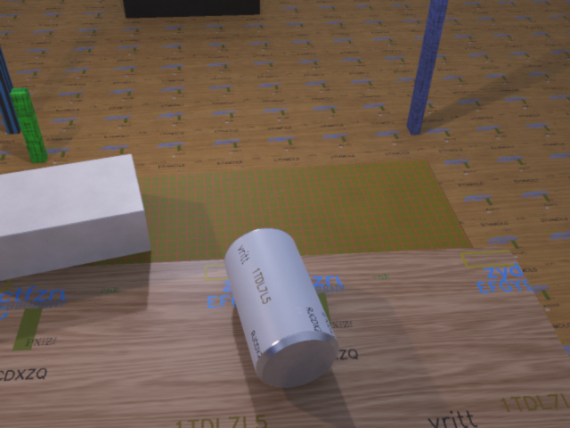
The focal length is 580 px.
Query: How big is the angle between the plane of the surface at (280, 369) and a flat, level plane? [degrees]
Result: Approximately 90°
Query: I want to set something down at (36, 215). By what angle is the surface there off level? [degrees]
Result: Approximately 0°
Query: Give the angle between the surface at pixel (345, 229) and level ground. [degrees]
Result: Approximately 0°
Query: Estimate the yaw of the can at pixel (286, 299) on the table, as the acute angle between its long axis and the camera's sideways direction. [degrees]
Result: Approximately 74°
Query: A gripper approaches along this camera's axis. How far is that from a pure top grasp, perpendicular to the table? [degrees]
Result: Approximately 49°
